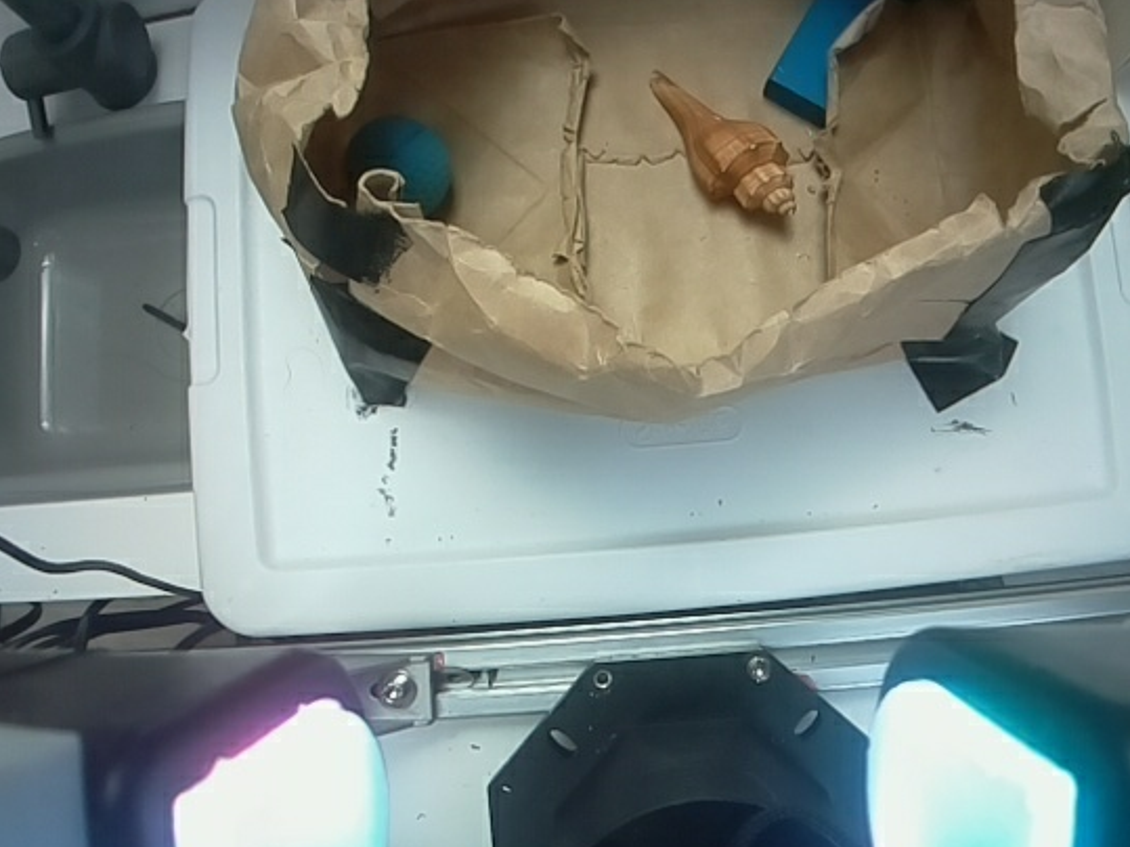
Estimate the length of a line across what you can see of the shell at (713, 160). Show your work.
Actual size ~ 2.9 cm
Edge pixels: (700, 188), (734, 121)
Apparent size = sqrt((734 - 700)**2 + (188 - 121)**2) = 75 px
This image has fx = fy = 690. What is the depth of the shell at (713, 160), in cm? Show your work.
Distance from the camera = focal length * actual size / apparent size = 690 * 2.9 / 75 = 26.7 cm
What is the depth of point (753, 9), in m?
0.29
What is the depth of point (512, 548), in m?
0.29
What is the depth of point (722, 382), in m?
0.16
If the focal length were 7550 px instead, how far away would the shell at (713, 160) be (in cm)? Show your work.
Distance from the camera = focal length * actual size / apparent size = 7550 * 2.9 / 75 = 291.9 cm
